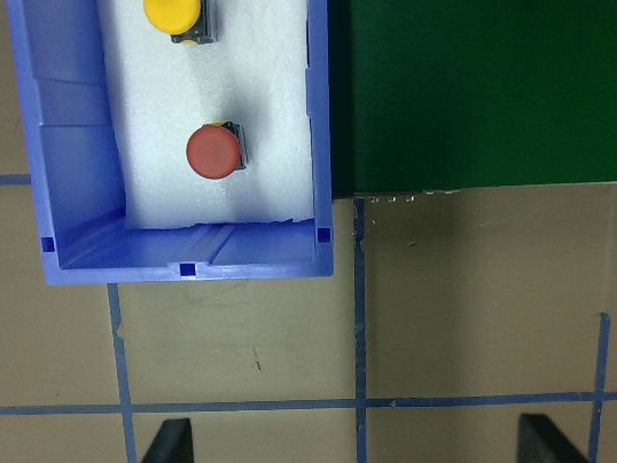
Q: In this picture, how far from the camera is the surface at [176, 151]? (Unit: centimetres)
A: Around 45.5 cm.
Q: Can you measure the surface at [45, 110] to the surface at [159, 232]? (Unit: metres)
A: Close to 0.143 m.
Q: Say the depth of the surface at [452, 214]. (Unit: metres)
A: 0.497 m from the camera.
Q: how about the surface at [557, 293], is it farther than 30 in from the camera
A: no
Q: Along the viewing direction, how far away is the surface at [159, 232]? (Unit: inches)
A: The camera is 18.2 in from the surface at [159, 232].
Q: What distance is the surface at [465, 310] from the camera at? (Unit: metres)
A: The surface at [465, 310] sits about 0.517 m away.
